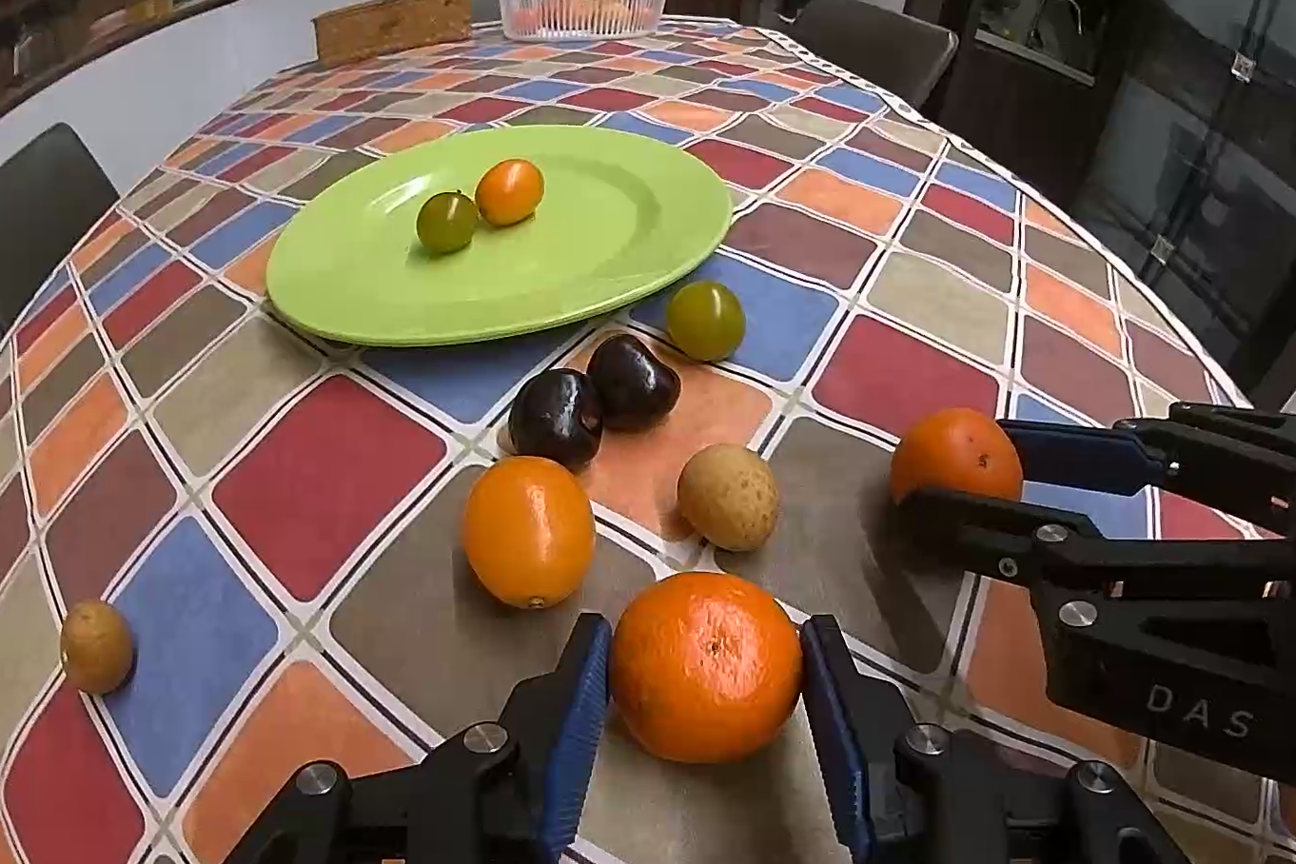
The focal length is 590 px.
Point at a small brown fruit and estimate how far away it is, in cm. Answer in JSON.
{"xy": [730, 498], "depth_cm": 14.4}
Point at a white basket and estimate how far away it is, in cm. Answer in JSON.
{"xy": [587, 8], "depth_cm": 58.5}
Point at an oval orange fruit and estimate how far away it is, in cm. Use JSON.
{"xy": [703, 648], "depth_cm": 10.1}
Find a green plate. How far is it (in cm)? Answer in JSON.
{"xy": [629, 214], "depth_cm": 25.8}
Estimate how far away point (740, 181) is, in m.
0.313
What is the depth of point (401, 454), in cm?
16.5
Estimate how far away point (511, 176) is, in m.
0.231
